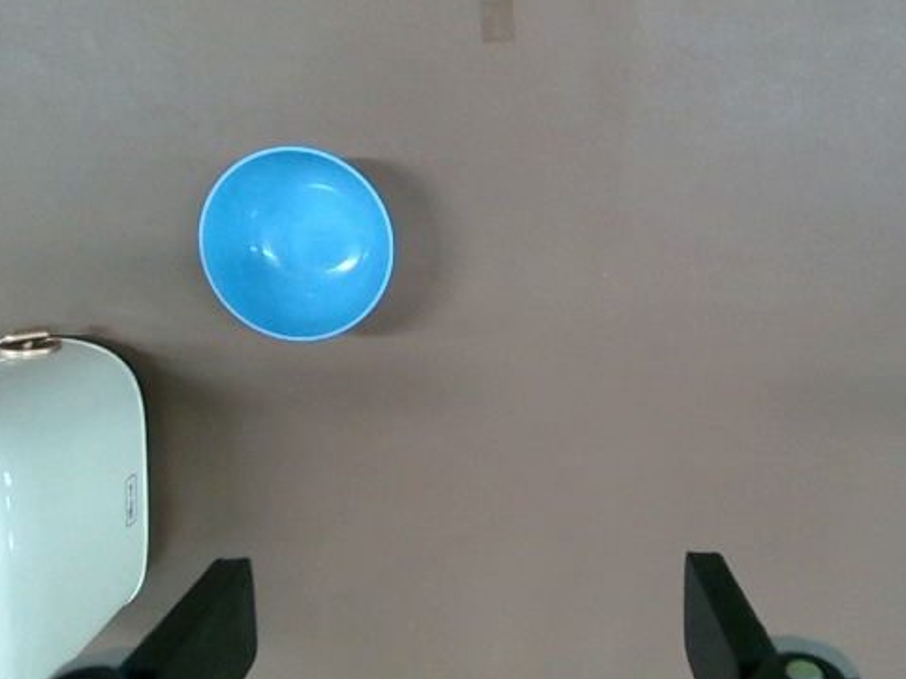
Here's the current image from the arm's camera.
Input: As seen from the camera, a string stretched from the gripper to the toaster would run in which direction, right or left?
Output: Left
Input: Should a hand pushing the toaster toward the gripper rest on its left side, camera's view?
Output: Yes
